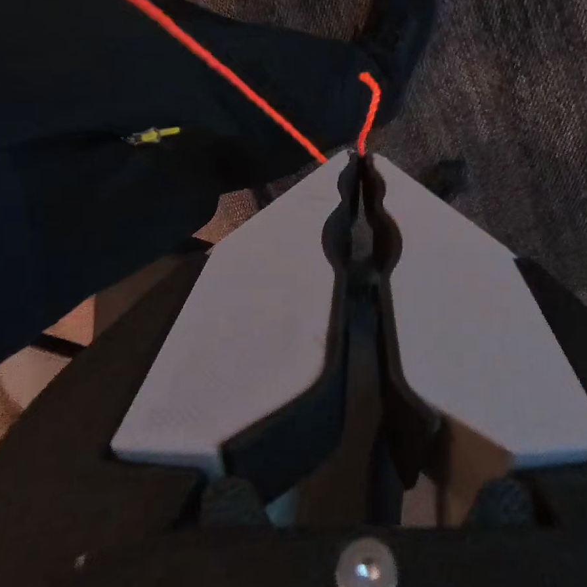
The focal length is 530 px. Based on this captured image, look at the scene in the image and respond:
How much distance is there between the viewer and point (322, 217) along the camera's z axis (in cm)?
10.5

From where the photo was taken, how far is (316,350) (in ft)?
0.262

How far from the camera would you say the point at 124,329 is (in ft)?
0.284

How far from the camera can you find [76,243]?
0.333m

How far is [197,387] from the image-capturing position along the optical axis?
0.254 feet

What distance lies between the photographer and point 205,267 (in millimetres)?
96

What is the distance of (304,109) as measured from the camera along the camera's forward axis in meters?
0.494

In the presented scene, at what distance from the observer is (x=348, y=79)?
58.9 cm

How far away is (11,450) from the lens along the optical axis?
0.239ft
